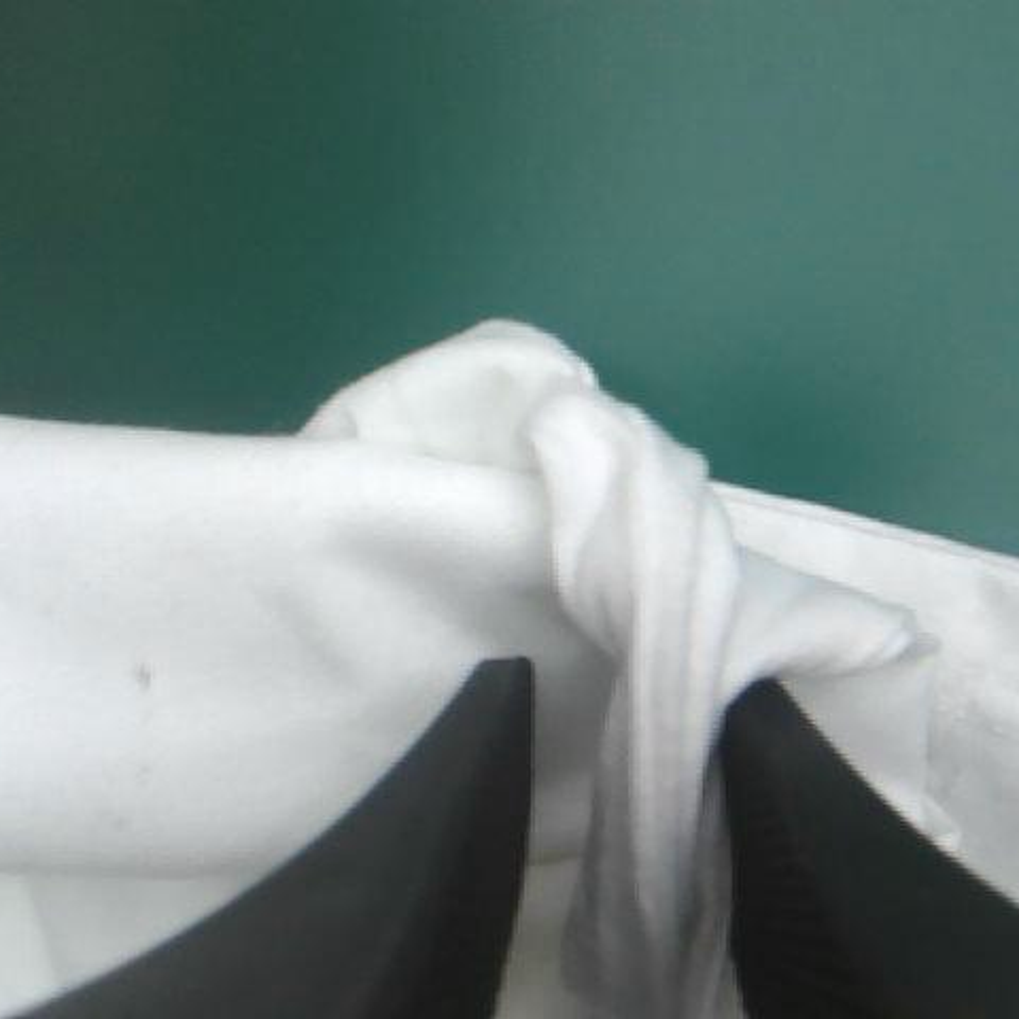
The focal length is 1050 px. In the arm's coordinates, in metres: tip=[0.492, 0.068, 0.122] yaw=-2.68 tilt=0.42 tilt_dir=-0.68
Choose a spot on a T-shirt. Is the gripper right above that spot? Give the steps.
T-shirt: at (187, 616)
Spot straight below the gripper: (621, 735)
Gap right in the image ≈ -0.056 m
Gap up in the image ≈ 0.011 m
Image right, in the arm's axes = (cos(yaw), sin(yaw)) = (cos(-2.68), sin(-2.68)) = (-0.895, -0.445)
Image up, in the arm's axes = (-sin(yaw), cos(yaw)) = (0.445, -0.895)
Move = gap right × image right + gap up × image up = -0.056 × (-0.895, -0.445) + 0.011 × (0.445, -0.895) = (0.055, 0.015) m
Target = tip + move = (0.492, 0.068) + (0.055, 0.015) = (0.547, 0.083) m
Length of the move = √(0.055² + 0.015²) = 0.057 m
Lined up (within 0.02 m)? 0.057 ≥ 0.02, so no
